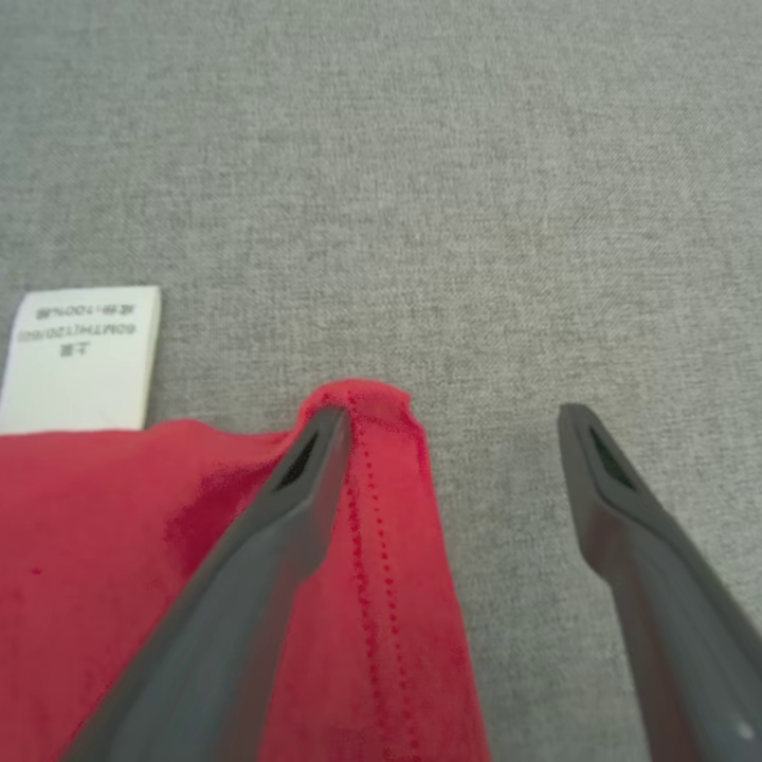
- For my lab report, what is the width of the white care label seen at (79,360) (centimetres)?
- Maybe 2.8 centimetres.
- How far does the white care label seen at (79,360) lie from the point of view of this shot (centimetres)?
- Roughly 10.0 centimetres.
